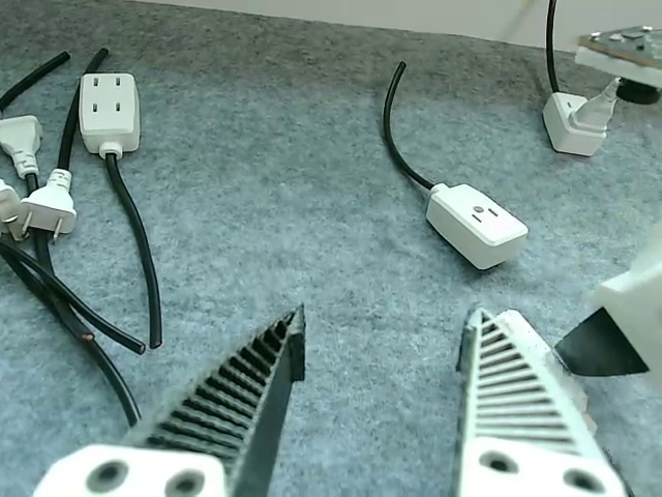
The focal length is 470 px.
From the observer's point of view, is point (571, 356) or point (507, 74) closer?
point (571, 356)

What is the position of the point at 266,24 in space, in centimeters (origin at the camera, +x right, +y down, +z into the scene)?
(-5.3, -18.7, 38.8)

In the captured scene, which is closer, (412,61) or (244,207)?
(244,207)

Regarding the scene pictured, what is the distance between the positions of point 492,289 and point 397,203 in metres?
0.073

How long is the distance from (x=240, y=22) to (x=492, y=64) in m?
0.214

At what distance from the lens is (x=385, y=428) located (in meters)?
0.191

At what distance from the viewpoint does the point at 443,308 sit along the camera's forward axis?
0.762ft

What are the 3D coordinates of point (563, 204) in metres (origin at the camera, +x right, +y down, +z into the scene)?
(0.147, -0.029, 0.296)

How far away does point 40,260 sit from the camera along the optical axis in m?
0.213

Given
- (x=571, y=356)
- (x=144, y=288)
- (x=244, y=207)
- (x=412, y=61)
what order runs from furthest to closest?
(x=412, y=61), (x=244, y=207), (x=144, y=288), (x=571, y=356)

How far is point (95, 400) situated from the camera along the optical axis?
0.597ft

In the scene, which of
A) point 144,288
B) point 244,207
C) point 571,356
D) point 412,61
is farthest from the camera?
point 412,61

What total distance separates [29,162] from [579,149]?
0.342m

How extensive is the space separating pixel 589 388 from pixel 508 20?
1.072 ft

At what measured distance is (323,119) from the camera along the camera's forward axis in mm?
318

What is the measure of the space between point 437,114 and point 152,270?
229 millimetres

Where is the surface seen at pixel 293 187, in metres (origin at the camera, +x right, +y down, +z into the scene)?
(-0.022, -0.036, 0.271)

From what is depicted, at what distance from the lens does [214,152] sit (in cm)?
28.1

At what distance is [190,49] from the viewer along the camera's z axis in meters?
0.349

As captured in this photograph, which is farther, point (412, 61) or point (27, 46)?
point (412, 61)

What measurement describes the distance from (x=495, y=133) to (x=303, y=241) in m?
0.179

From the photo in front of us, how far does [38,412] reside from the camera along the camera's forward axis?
0.176m

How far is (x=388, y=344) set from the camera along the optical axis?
0.707 feet
